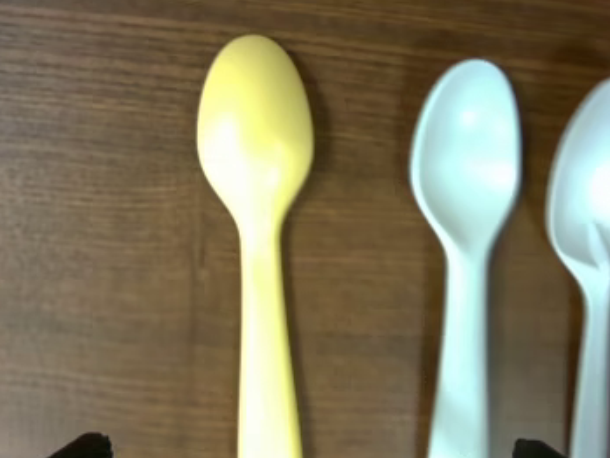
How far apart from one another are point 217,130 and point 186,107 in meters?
0.016

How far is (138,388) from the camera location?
7.29 inches

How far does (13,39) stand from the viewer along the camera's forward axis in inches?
6.66

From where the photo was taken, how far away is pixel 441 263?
0.183 metres

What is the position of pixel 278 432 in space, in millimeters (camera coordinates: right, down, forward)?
(-9, 67, 183)

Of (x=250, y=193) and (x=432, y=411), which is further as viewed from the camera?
(x=432, y=411)

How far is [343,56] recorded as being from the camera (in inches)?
6.83

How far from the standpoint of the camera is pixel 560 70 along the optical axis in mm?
176

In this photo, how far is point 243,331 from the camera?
0.182 metres

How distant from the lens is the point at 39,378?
0.183 metres

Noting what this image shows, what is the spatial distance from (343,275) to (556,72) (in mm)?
91

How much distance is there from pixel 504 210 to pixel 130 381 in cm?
13.1

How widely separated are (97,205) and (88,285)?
0.085ft

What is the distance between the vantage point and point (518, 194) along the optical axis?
18.1 centimetres

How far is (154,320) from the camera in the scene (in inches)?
7.17

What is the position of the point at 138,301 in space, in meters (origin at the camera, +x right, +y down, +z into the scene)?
(-0.053, 0.023, 0.181)

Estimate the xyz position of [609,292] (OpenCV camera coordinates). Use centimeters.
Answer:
(9.8, 2.1, 18.1)

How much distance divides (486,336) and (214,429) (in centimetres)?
9.6

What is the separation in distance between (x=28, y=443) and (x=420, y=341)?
0.135 meters
